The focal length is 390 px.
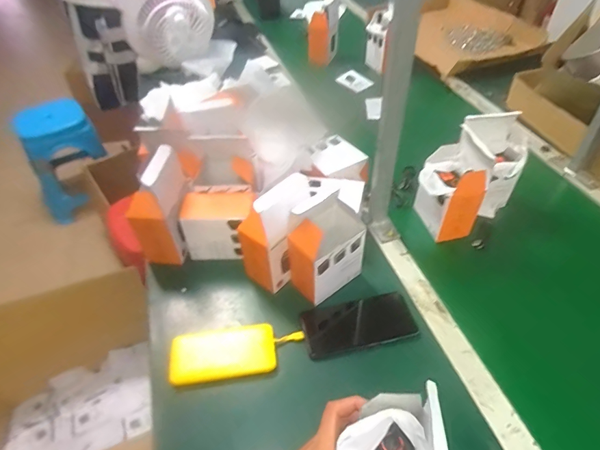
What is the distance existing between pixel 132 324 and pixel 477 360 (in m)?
1.00

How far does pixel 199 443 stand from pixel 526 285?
63.4cm

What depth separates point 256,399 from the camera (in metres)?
0.53

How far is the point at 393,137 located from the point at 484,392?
374 millimetres

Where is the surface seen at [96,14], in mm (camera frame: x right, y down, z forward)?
(-632, -655, 1213)

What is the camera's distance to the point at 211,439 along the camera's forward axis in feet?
1.71

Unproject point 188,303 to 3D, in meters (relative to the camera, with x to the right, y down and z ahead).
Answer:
(-0.170, 0.120, 0.596)

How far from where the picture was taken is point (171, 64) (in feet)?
3.72

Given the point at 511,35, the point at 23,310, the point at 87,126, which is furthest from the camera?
the point at 87,126

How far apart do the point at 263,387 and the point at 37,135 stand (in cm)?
144.5

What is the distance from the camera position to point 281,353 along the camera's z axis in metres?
0.54

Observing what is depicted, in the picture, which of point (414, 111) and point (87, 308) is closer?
point (414, 111)

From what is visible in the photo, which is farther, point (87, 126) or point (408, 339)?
point (87, 126)

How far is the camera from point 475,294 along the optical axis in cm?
78.0

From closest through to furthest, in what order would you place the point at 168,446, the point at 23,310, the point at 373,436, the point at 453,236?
the point at 373,436 → the point at 168,446 → the point at 453,236 → the point at 23,310

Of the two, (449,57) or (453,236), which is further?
(449,57)

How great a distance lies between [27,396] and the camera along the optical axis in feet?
3.67

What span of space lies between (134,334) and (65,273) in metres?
0.69

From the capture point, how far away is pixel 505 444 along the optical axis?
1.508 feet

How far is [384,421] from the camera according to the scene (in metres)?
0.36

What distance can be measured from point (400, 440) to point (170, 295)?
15.47 inches

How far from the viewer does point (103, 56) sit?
125.8cm

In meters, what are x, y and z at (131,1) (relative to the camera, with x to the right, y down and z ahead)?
(-0.403, -0.536, 0.935)
